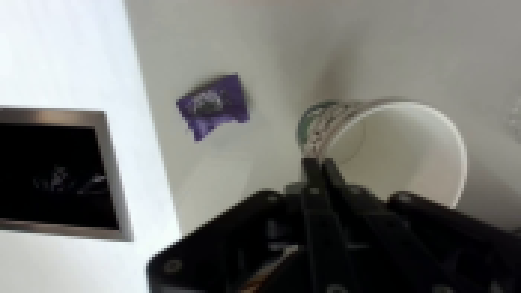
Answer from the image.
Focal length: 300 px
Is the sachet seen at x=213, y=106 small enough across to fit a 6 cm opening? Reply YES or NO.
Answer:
YES
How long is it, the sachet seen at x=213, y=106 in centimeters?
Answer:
6.9
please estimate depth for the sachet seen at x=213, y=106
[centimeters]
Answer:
30.0
